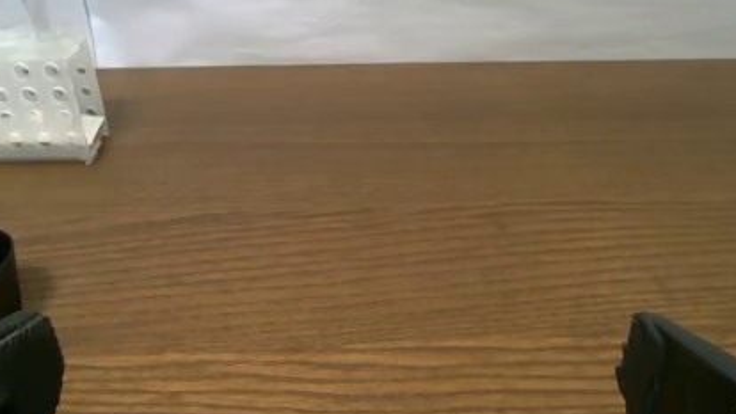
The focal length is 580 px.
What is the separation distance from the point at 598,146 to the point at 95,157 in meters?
0.421

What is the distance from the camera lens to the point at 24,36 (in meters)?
0.429

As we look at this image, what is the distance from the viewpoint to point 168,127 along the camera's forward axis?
505mm

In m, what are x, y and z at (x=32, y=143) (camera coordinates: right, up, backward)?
(-0.264, 0.050, -0.442)

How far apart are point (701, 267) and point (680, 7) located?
14.55 inches

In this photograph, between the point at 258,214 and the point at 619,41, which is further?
the point at 619,41

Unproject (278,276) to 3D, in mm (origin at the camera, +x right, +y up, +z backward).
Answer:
(-56, -42, -361)

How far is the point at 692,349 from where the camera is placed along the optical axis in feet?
0.281

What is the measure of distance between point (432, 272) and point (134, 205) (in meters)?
0.218

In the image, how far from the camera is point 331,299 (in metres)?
0.348

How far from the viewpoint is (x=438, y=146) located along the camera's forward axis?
493mm

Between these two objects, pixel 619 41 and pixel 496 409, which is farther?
pixel 619 41

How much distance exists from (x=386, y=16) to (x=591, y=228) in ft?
1.035

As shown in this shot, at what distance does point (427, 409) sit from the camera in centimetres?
29.2

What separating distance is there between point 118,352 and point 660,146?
1.484 feet

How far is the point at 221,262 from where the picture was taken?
0.369 metres

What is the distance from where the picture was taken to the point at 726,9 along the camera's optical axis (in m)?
0.632

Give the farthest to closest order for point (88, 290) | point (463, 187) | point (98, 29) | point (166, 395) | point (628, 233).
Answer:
point (98, 29)
point (463, 187)
point (628, 233)
point (88, 290)
point (166, 395)

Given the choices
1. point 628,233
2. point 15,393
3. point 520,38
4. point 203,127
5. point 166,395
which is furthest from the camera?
point 520,38

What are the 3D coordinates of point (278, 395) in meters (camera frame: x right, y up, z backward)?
(-0.045, -0.093, -0.294)

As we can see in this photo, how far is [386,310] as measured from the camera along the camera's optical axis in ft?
1.127

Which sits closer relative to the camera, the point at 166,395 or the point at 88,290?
the point at 166,395

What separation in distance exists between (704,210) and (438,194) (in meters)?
0.193
